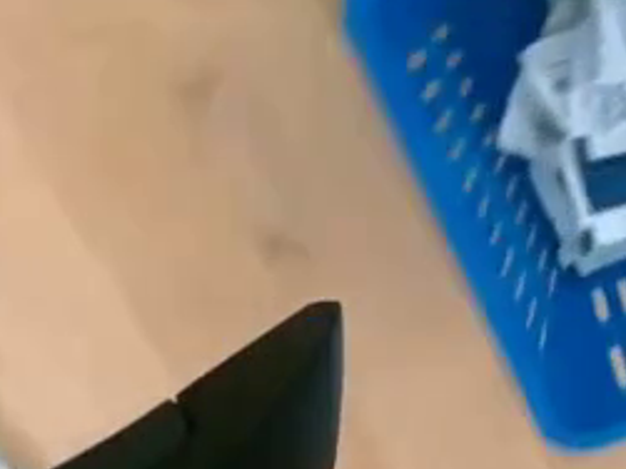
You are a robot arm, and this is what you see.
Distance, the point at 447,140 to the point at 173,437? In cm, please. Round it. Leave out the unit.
11
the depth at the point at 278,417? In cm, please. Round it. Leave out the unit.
7
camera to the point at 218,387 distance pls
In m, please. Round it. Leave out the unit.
0.08
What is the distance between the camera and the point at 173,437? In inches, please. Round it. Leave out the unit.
3
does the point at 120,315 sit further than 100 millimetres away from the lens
yes
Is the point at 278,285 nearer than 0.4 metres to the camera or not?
yes
